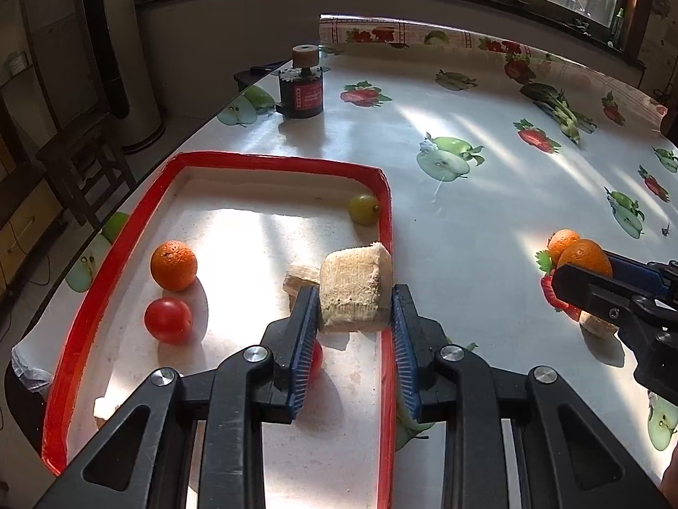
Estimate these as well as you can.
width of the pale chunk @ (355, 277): 3 cm
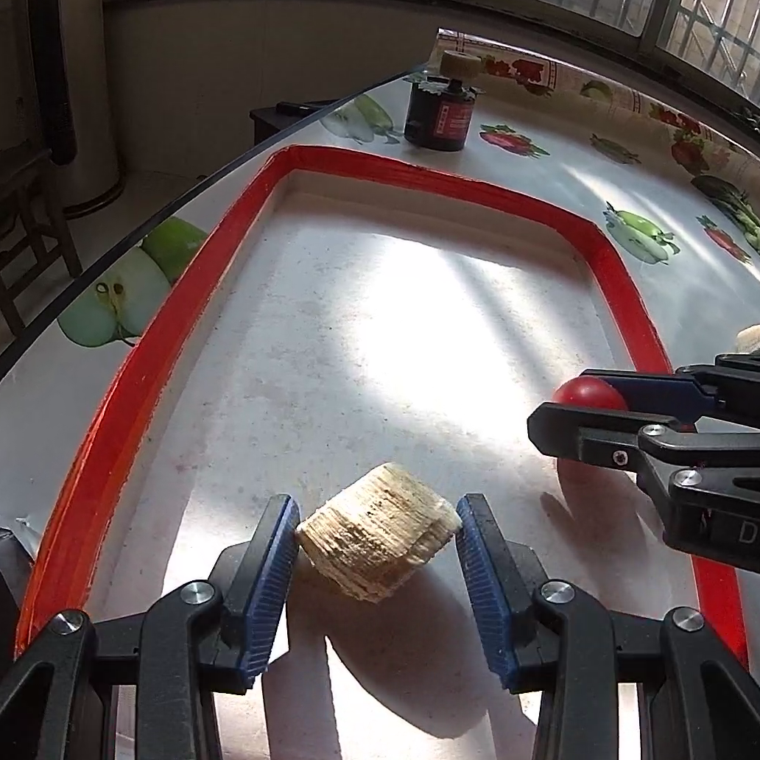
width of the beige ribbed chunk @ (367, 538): 3 cm
